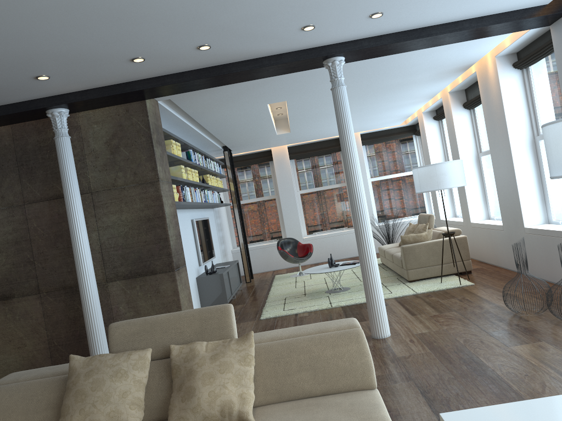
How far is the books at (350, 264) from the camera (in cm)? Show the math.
Edges: (339, 265), (358, 263)
Real size ~ 32.0 cm
Size in the image = sqrt((358 - 339)**2 + (265 - 263)**2) = 19 px
Focal length ~ 490 px
Depth = focal length * real size / size in the image = 490 * 32.0 / 19 = 825.3 cm
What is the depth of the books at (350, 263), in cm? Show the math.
Edges: (339, 265), (358, 263)
Real size ~ 31.6 cm
Size in the image = sqrt((358 - 339)**2 + (265 - 263)**2) = 19 px
Depth = focal length * real size / size in the image = 490 * 31.6 / 19 = 814.9 cm
